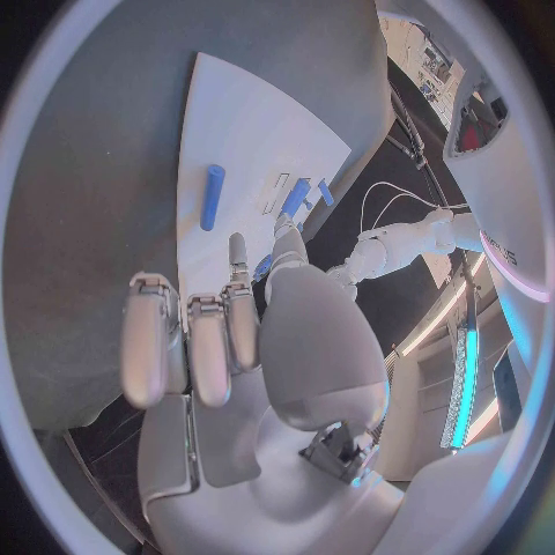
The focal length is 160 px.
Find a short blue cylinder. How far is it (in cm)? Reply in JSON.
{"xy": [214, 178], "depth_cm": 10.1}
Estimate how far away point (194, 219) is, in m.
0.133
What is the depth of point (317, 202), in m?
0.428
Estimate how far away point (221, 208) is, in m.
0.151
